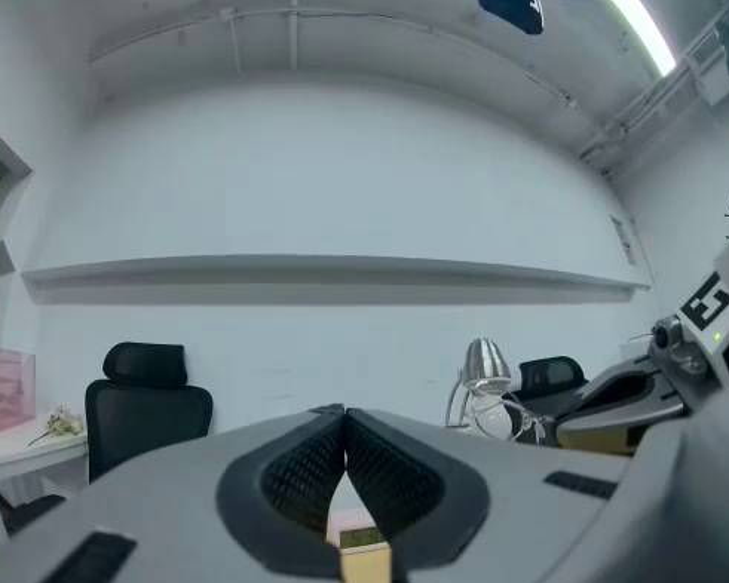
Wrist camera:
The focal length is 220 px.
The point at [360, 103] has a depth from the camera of 117 centimeters.
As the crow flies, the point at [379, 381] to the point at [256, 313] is 56 centimeters.
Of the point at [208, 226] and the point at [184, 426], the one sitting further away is the point at [208, 226].
